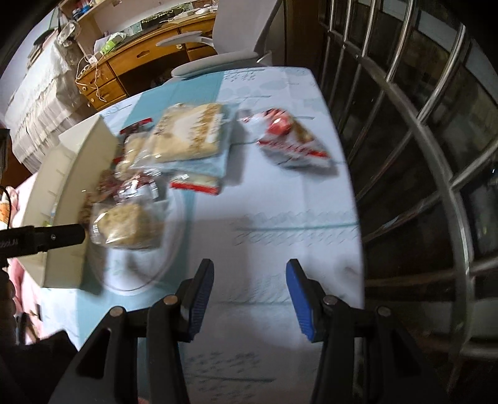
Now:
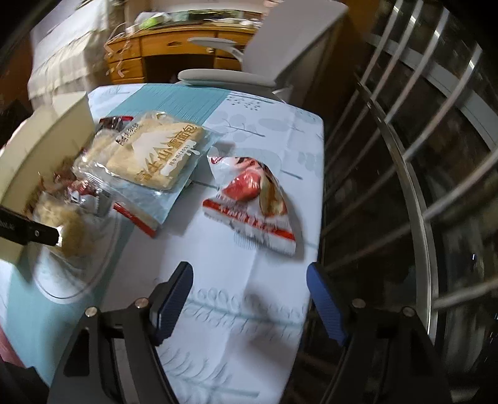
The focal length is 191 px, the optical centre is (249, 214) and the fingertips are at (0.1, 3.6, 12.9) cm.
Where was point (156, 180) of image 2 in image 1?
[205, 148]
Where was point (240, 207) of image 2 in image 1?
[282, 140]
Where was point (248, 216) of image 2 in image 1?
[290, 145]
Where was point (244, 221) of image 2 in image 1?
[288, 149]
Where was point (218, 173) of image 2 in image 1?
[253, 127]
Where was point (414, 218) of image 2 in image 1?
[412, 125]
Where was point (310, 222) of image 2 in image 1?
[333, 148]
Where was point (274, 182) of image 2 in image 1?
[297, 121]
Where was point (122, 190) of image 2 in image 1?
[177, 167]
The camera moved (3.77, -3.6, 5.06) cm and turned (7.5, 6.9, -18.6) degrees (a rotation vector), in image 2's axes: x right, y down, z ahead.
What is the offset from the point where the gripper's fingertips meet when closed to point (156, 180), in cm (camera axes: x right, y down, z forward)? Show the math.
In image 1: (205, 148)
Lens distortion: too large to triangulate
Depth ≈ 17.5 cm
Right of the camera ≈ -9.4 cm
Down from the camera ≈ -3.4 cm
Offset = (right, down, depth) − fingertips = (-9.4, -3.4, 17.5) − (0.1, 3.6, 12.9) = (-9.5, -7.0, 4.6) cm
Would the fingertips close on that exact spot? no
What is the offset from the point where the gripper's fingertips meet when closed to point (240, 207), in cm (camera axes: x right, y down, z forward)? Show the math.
In image 1: (282, 140)
Lens distortion: too large to triangulate
Depth ≈ 14.9 cm
Right of the camera = (x − centre x) × depth ÷ focal length = (240 − 249) × 14.9 ÷ 191 = -0.7 cm
Down from the camera = (y − centre y) × depth ÷ focal length = (207 − 214) × 14.9 ÷ 191 = -0.5 cm
Offset = (right, down, depth) − fingertips = (-0.7, -0.5, 14.9) − (0.1, 3.6, 12.9) = (-0.8, -4.1, 2.0) cm
Would the fingertips close on that exact spot? no
